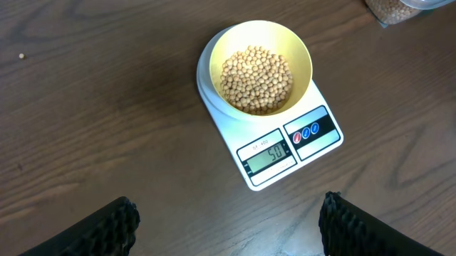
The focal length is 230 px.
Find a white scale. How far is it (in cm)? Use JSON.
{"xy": [306, 153], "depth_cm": 31.6}
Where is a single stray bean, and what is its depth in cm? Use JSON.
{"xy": [22, 56], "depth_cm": 34.4}
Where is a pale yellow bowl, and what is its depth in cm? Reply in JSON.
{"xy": [254, 67], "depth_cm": 30.4}
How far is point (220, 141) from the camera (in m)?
0.331
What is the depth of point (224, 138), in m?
0.309
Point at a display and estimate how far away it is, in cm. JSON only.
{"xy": [268, 154], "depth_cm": 31.1}
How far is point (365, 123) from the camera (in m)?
0.346
